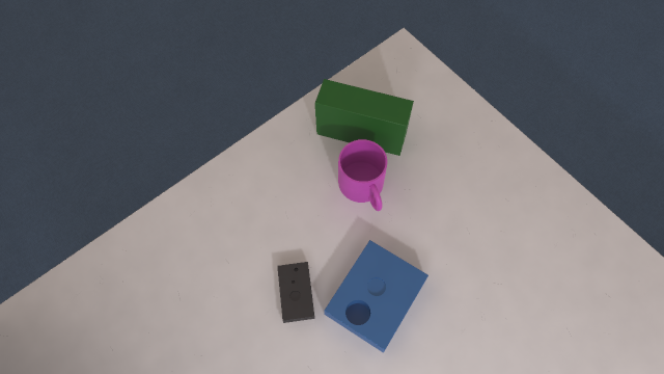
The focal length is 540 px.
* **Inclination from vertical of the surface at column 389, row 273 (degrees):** 90°
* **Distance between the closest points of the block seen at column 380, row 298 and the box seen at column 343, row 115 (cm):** 18.1cm
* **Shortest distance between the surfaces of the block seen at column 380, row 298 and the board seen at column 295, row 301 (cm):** 1.6cm
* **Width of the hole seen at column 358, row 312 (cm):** 3.9cm
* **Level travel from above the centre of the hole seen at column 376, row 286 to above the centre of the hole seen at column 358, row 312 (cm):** 5.0cm
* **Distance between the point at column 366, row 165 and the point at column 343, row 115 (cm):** 10.7cm
